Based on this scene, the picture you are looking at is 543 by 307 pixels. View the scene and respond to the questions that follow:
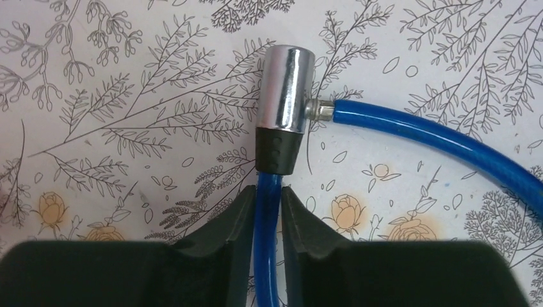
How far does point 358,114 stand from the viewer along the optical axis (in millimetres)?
135

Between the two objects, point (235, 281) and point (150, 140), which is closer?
point (235, 281)

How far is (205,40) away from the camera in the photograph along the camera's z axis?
151 mm

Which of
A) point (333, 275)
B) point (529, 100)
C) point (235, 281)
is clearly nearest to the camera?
point (333, 275)

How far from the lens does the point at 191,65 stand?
153 mm

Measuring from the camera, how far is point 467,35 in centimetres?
14.3

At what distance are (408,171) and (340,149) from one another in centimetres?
3.8

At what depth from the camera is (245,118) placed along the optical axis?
152 mm

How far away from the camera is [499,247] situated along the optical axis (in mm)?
147

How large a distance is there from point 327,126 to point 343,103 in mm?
17

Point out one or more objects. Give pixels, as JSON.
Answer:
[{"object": "blue cable", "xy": [422, 131]}]

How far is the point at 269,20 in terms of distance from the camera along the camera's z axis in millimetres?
149

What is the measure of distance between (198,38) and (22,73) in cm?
10.6

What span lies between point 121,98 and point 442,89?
176 millimetres

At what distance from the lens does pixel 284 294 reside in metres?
0.158

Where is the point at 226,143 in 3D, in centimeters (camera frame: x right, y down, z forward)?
(-2.5, -0.7, 15.4)

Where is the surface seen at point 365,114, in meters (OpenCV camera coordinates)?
(0.046, -0.021, 0.135)

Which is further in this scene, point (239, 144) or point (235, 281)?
point (239, 144)
